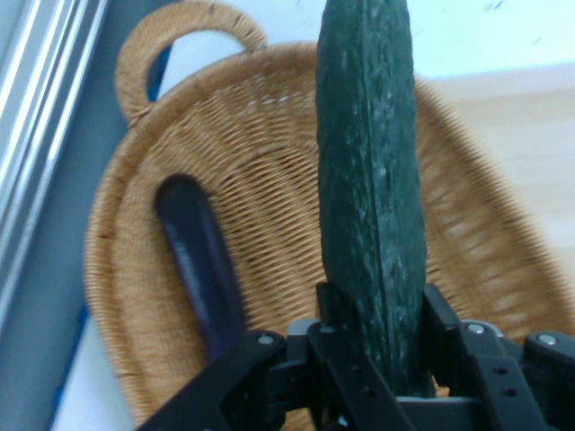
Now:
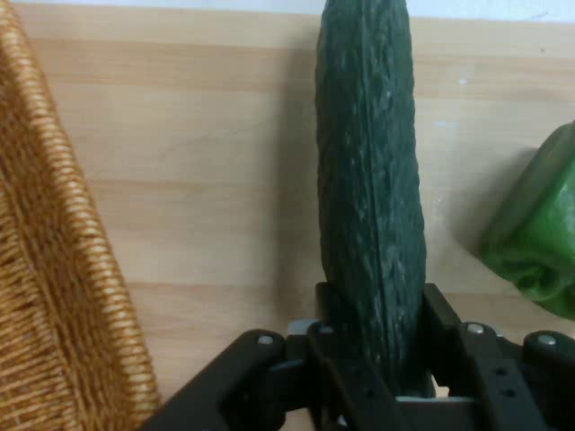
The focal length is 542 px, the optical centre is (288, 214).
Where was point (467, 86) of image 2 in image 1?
out of view
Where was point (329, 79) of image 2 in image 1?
moved
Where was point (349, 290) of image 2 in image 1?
moved
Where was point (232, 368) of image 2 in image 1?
on the gripper
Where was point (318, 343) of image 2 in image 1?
on the gripper
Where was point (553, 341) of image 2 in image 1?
on the gripper
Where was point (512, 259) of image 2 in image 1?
out of view
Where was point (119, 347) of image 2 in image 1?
[551, 267]
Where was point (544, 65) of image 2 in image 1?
out of view
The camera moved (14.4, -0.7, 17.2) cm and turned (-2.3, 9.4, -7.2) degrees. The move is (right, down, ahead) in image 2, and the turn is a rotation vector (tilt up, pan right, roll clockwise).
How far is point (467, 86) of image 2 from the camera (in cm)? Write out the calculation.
In image 1: out of view, so can't triangulate
Estimated depth ≈ 26.8 cm
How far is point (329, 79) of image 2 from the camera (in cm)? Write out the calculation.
In image 1: it moved, so can't triangulate
Estimated depth ≈ 17.7 cm
